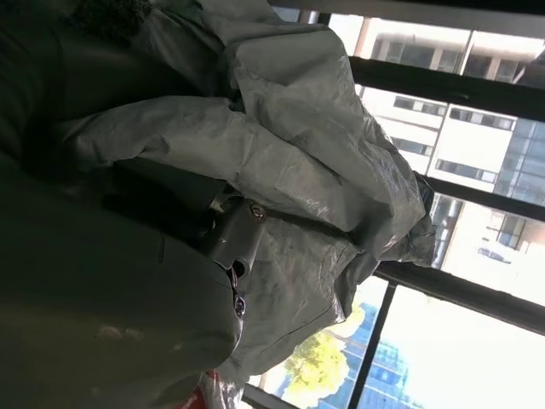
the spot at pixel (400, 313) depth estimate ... 232.6 centimeters
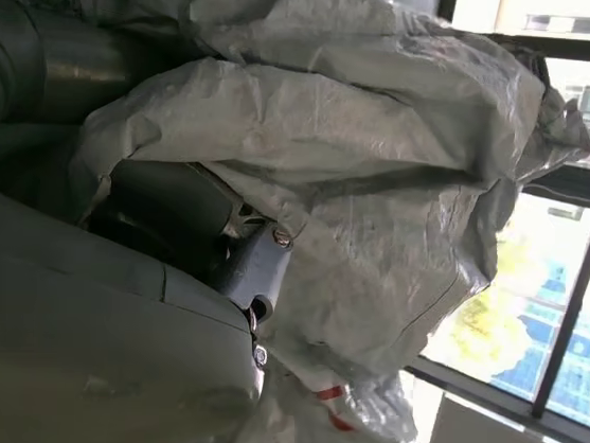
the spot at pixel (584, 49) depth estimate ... 195.0 centimeters
